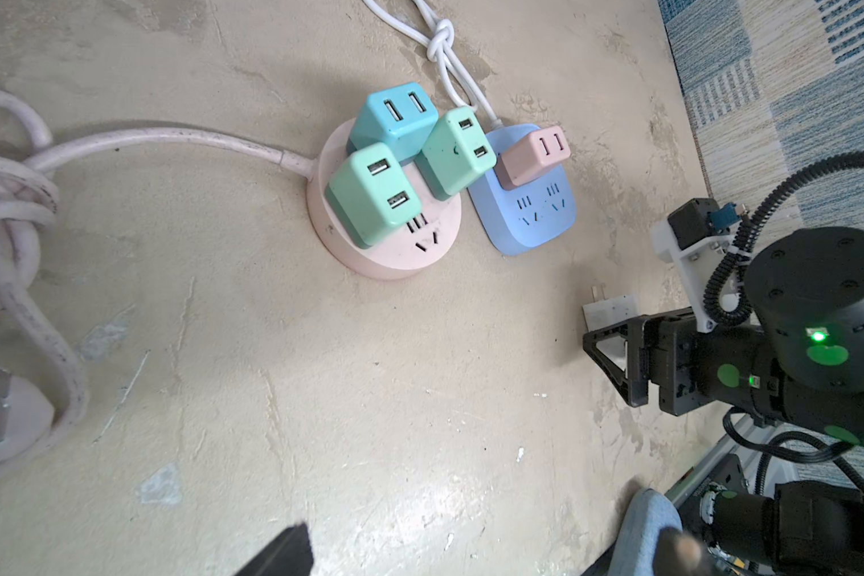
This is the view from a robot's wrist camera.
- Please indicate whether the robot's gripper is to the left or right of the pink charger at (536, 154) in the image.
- left
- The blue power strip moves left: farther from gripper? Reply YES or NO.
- NO
